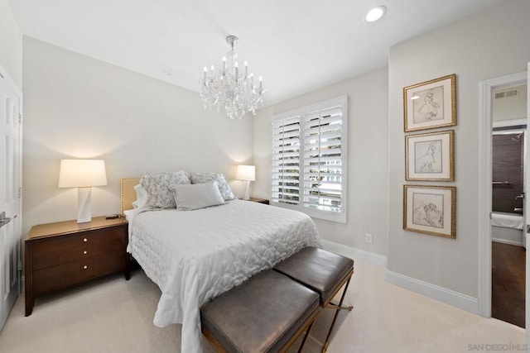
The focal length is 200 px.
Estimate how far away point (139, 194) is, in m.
2.623
